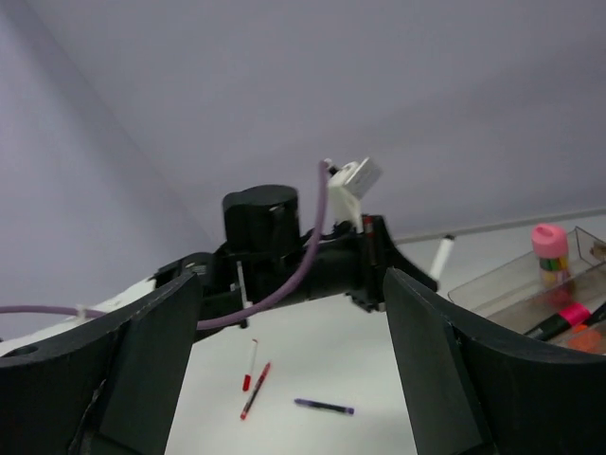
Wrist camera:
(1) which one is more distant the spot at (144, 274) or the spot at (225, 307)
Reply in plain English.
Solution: It's the spot at (144, 274).
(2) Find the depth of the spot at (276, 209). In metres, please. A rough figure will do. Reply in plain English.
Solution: I'd estimate 0.32 meters.
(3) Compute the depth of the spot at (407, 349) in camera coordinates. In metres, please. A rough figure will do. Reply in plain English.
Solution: 0.12 meters from the camera.
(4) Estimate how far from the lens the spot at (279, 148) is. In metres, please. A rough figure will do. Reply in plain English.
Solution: I'd estimate 0.87 meters.
